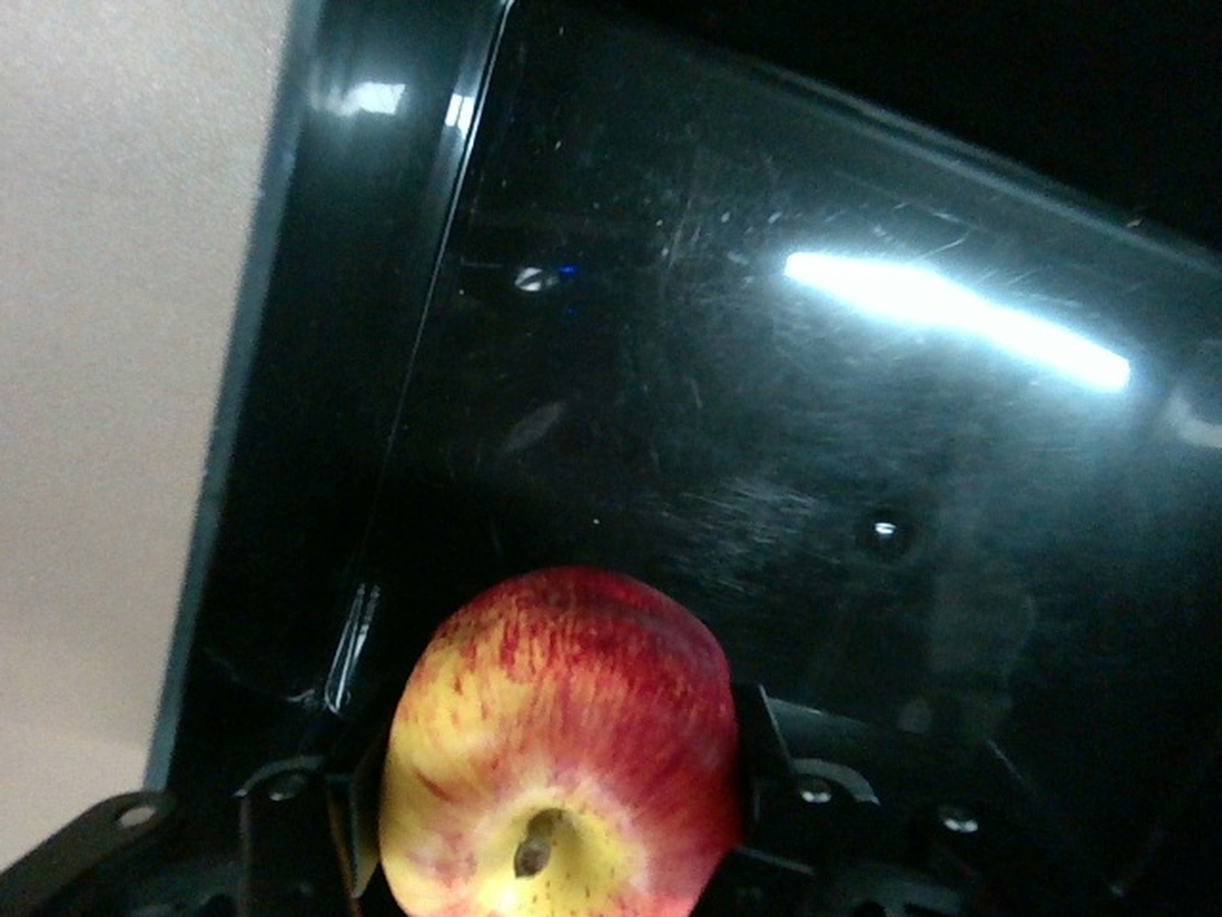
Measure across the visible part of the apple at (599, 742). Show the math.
Actual size ~ 5.8 cm
Opposite edges: (390, 742), (736, 742)
Size in the image = 736 - 390 = 346 px
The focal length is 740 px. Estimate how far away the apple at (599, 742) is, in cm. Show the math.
Distance = focal length * actual size / size in the image = 740 * 5.8 / 346 = 12.4 cm
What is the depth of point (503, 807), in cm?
11.5
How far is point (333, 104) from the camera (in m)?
0.112
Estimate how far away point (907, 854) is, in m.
0.107
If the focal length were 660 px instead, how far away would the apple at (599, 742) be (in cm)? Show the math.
Distance = focal length * actual size / size in the image = 660 * 5.8 / 346 = 11.1 cm
